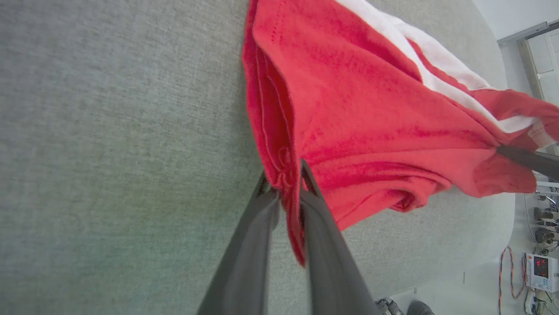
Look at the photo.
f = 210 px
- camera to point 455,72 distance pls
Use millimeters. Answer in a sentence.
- The depth is 255 mm.
